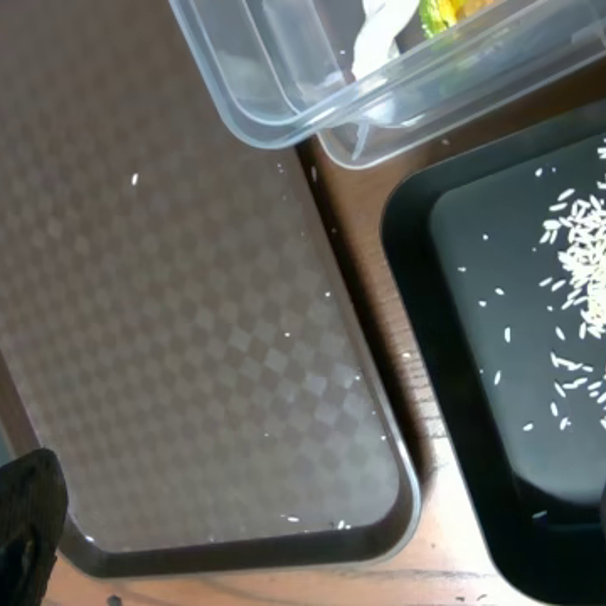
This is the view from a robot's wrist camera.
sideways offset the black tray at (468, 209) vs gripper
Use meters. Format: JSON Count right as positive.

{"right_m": 0.061}

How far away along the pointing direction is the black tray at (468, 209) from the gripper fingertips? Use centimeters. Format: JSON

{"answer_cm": 16.1}

